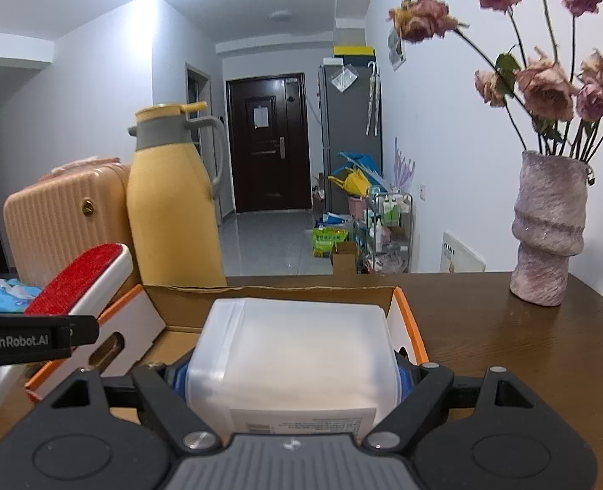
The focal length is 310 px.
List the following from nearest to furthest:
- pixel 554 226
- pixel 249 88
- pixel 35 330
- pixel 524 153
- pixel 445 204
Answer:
pixel 35 330
pixel 554 226
pixel 524 153
pixel 445 204
pixel 249 88

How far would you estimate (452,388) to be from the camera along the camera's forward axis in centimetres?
8.1

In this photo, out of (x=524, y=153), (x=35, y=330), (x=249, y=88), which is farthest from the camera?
(x=249, y=88)

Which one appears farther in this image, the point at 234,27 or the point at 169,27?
the point at 234,27

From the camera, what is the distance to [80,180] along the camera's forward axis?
386mm

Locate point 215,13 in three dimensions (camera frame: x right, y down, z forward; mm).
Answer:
(-951, -2712, 2784)

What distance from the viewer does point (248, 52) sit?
12.969 ft

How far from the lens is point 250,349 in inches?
4.26

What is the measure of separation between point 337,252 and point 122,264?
2.006 metres

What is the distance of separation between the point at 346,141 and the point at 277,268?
1.331m

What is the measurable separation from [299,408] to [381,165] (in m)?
2.913

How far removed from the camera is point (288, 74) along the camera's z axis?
405.9cm

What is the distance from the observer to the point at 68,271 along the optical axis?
0.634ft

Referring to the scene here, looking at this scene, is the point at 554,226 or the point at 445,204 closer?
the point at 554,226

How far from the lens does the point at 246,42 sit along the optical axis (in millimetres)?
3777

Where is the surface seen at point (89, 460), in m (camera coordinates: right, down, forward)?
(-0.039, 0.039, 0.037)

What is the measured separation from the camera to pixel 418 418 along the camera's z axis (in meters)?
0.061

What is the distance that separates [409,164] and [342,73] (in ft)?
4.241

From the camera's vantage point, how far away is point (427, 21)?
0.245 m

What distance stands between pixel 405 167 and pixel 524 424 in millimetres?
2162

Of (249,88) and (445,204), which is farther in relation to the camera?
(249,88)

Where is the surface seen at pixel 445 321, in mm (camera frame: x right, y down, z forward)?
(197, 100, 386)

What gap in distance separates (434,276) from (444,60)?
46.04 inches
